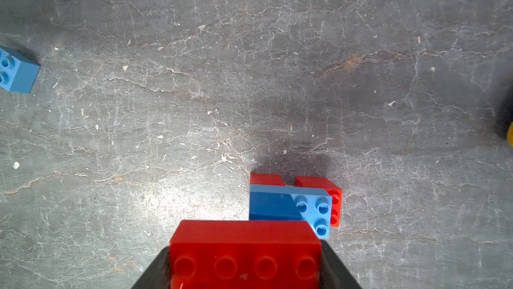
The distance between the lens and the long red brick at <244, 243> is 8.7 cm.
